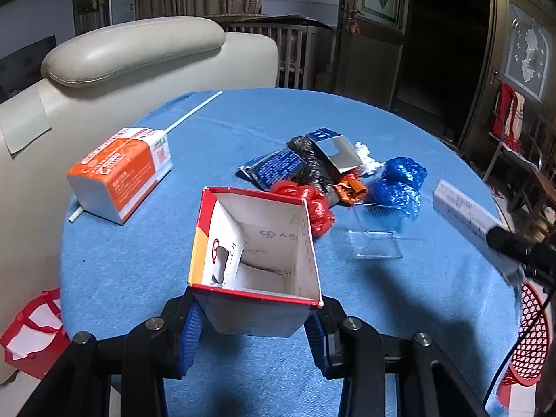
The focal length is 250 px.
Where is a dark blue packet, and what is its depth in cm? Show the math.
Position in the image: (279, 167)
Edges: (247, 181), (298, 155)
Size in the image = sqrt((298 - 247)^2 + (181 - 155)^2) = 57 px
Physical size: about 8.1 cm
Depth = focal length * physical size / size in the image = 250 * 8.1 / 57 = 35.5 cm
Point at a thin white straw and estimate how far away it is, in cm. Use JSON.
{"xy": [194, 110], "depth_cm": 55.8}
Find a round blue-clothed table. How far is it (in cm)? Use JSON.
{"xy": [406, 300], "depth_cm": 21.5}
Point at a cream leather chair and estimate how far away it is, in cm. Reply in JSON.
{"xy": [122, 58], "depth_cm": 39.9}
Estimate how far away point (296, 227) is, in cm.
11.4
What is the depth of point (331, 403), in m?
0.149
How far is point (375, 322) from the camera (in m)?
0.200
